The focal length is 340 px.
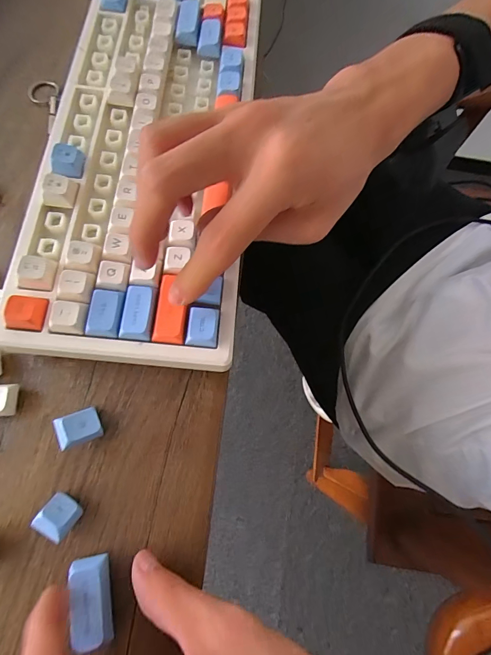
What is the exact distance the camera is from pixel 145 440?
0.664ft

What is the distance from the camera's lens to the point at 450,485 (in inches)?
14.42

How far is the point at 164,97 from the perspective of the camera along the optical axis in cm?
24.2

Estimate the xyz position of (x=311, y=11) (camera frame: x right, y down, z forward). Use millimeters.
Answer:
(101, -494, 517)

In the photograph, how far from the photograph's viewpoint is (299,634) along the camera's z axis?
0.791 metres

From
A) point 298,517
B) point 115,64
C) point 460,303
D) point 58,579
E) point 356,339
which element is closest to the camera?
point 58,579

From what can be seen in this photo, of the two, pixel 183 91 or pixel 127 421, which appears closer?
pixel 127 421

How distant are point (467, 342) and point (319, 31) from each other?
1.833 ft

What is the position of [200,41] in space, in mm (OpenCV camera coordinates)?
(-36, -226, 258)

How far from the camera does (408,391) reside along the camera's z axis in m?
0.369

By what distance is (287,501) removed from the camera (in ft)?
2.913

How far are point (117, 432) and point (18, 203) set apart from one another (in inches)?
7.24

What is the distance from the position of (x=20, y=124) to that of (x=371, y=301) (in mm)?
387

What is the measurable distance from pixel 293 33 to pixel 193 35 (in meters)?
0.390

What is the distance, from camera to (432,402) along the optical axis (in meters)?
0.353

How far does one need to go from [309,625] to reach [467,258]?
0.850 m

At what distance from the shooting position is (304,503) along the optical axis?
2.910 feet

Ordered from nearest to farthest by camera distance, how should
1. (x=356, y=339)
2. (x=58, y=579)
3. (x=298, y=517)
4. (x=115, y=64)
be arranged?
(x=58, y=579)
(x=115, y=64)
(x=356, y=339)
(x=298, y=517)

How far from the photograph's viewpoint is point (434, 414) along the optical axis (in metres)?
0.351

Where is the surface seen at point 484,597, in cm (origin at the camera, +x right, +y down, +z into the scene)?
(16.8, 18.9, 25.8)

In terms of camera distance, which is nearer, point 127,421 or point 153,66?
point 127,421

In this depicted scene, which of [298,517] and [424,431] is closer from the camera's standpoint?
[424,431]

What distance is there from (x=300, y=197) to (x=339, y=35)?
0.634 metres
